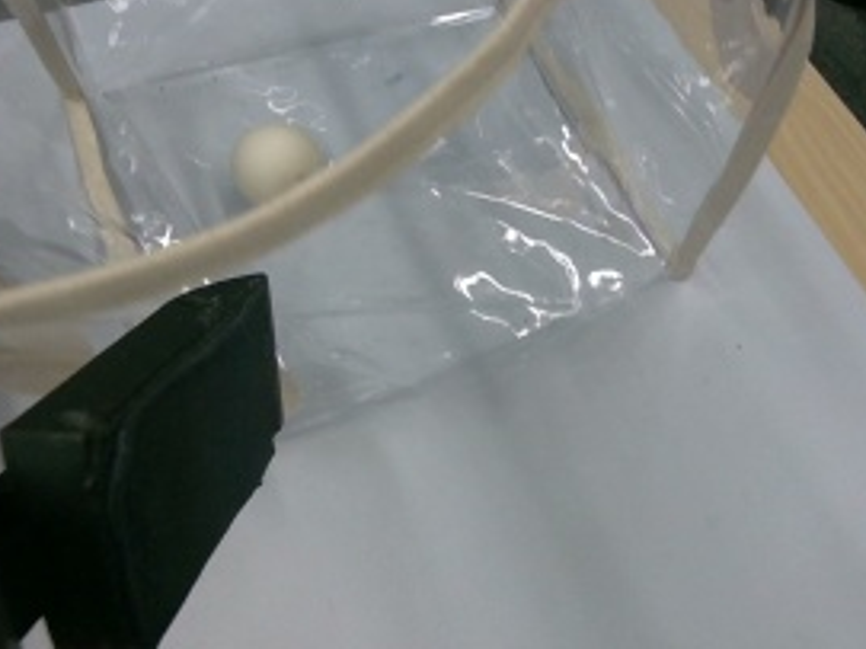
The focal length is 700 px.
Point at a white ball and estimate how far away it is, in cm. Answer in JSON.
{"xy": [279, 158], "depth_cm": 34.7}
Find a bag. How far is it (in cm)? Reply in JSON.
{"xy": [525, 123], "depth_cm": 38.5}
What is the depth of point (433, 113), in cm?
13.8
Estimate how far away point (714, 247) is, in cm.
36.6
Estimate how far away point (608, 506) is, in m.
0.296
